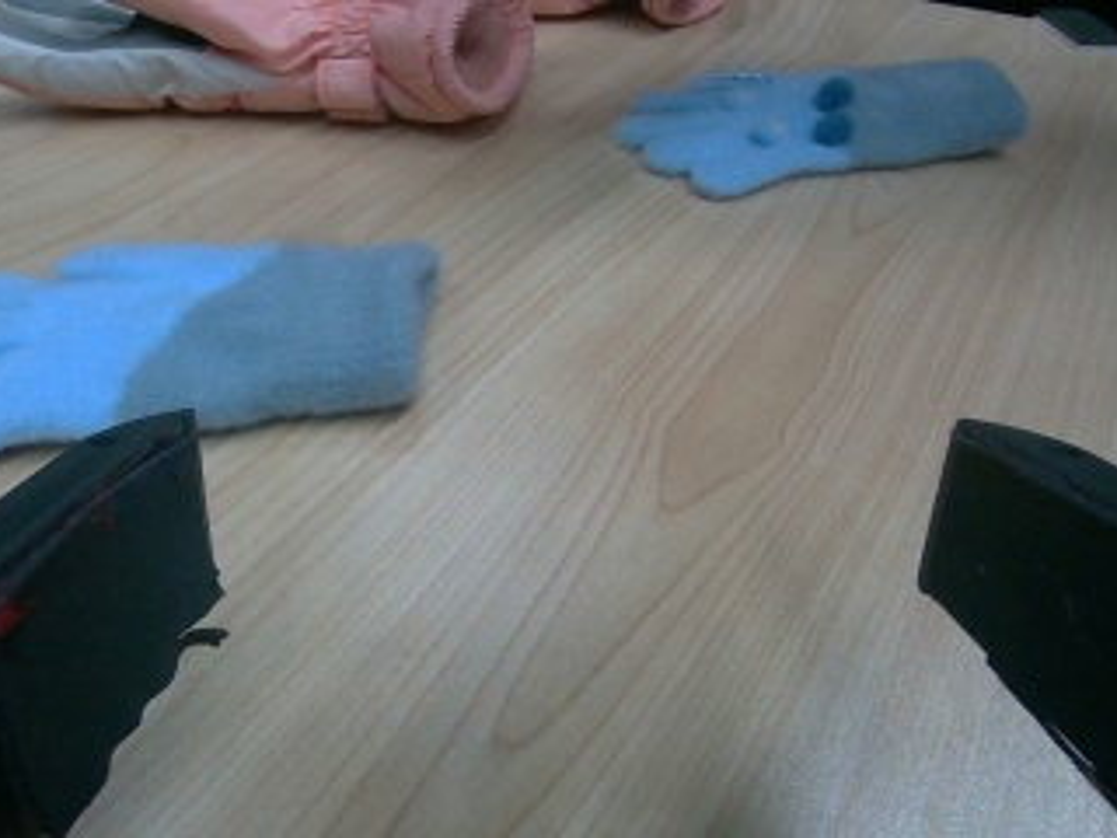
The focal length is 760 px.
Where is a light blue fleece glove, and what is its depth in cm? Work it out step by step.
Location: (738, 130)
Opposite edges: (623, 142), (1024, 117)
Size in the image = sqrt((1024 - 623)^2 + (142 - 117)^2) = 402 px
True size: about 13.4 cm
Depth = focal length * true size / size in the image = 760 * 13.4 / 402 = 25.3 cm
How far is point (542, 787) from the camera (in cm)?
11.7
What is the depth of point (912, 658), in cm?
13.1
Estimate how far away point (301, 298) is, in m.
0.186
